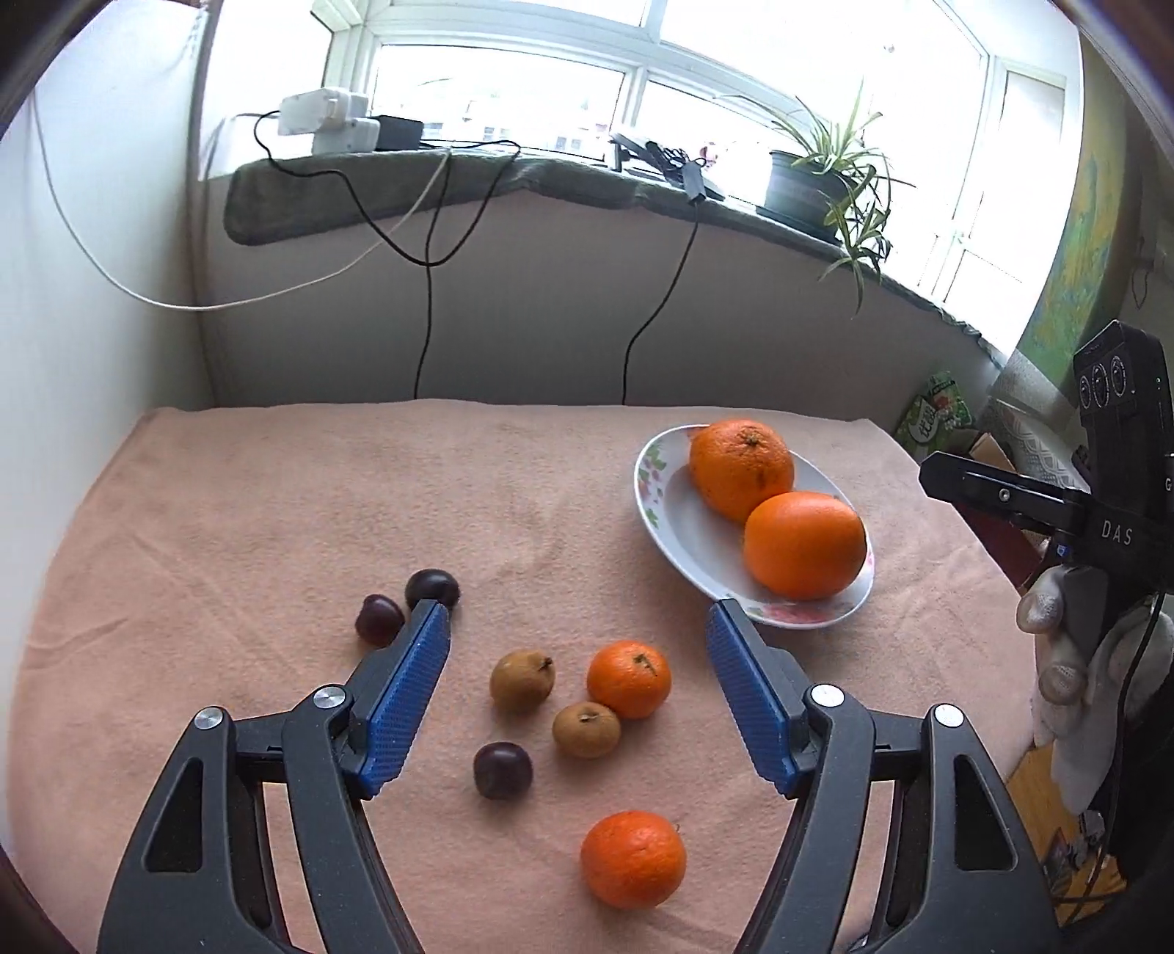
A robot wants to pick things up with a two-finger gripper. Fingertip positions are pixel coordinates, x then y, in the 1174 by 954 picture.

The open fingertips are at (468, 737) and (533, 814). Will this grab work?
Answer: Yes

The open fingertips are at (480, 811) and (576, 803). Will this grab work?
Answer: No

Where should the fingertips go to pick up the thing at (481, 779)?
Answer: [[448, 772], [558, 771]]

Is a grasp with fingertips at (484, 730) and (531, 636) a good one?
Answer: Yes

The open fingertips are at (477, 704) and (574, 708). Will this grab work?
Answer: No

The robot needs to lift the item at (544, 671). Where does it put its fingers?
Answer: [[453, 718], [573, 645]]

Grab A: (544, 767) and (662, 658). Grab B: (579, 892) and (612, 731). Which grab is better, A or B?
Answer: A

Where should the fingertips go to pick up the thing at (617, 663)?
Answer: [[588, 784], [599, 634]]

